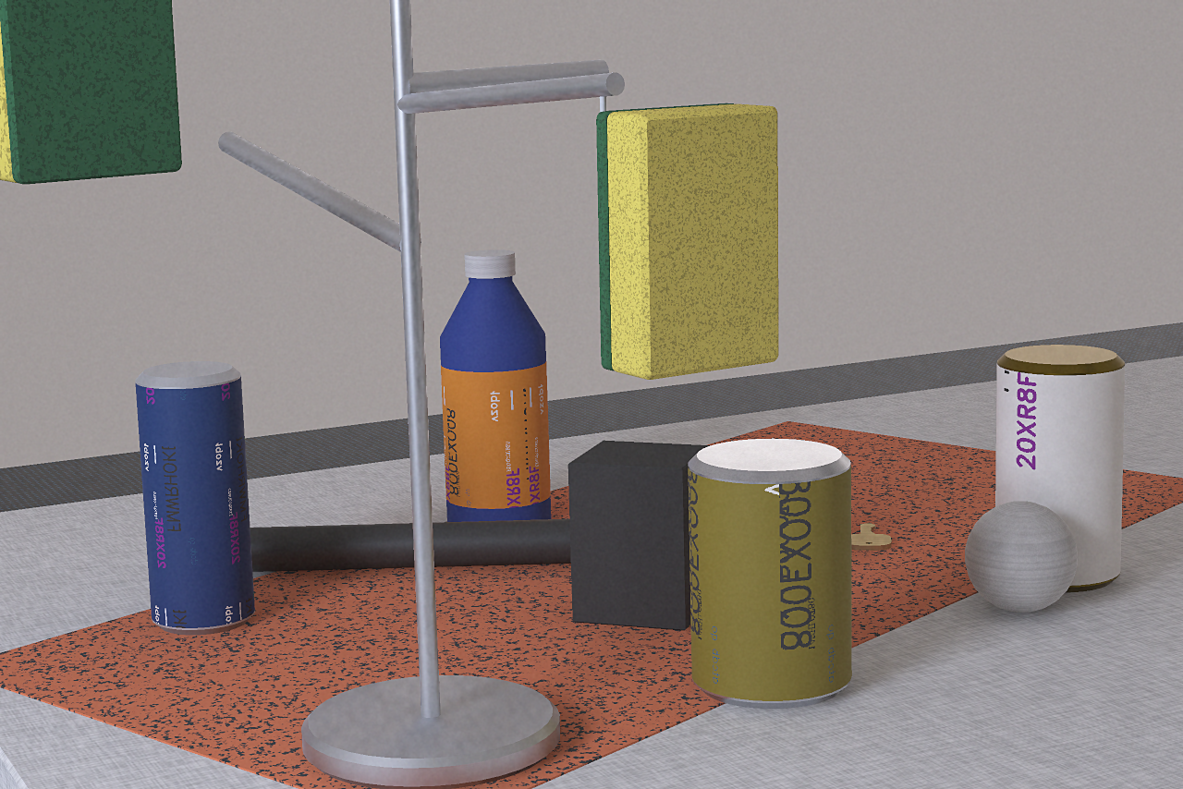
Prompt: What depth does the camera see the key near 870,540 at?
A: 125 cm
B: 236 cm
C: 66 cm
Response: A

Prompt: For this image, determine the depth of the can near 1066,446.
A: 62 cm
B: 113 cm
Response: B

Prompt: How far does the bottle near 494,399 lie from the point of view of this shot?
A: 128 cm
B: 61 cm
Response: A

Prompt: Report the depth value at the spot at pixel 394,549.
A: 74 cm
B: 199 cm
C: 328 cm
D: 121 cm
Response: D

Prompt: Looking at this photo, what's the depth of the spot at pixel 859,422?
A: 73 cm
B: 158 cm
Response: B

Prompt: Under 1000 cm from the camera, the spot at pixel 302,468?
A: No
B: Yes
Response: B

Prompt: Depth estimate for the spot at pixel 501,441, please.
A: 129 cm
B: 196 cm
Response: A

